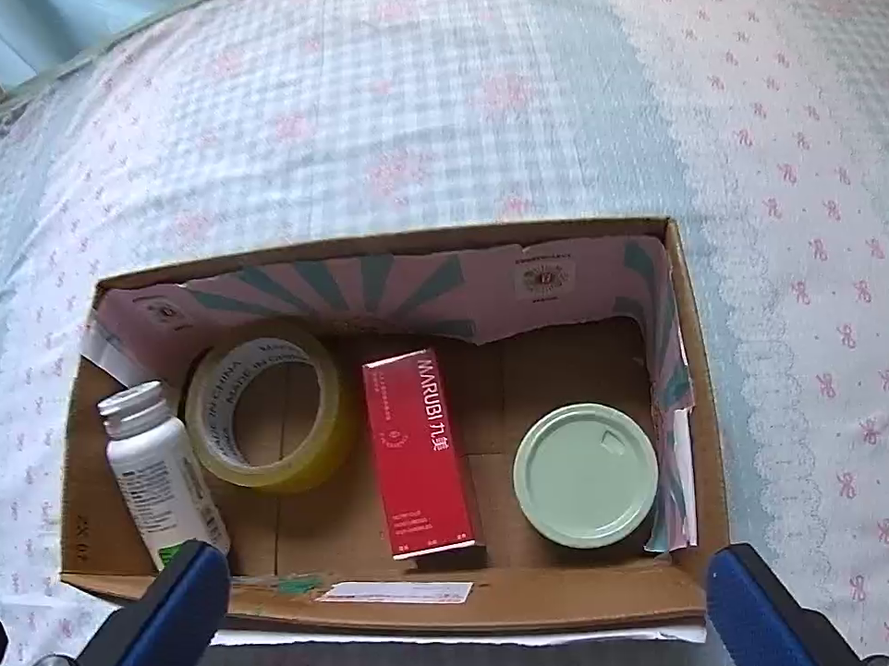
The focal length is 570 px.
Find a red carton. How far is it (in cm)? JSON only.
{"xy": [422, 448], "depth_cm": 26.6}
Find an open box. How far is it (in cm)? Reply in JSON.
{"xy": [701, 404], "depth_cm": 19.7}
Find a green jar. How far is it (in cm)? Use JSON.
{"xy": [587, 477], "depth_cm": 24.8}
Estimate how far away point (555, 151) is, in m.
0.341
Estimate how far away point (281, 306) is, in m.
0.286
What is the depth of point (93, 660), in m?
0.068
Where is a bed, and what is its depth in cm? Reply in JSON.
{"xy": [463, 80], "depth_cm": 37.4}
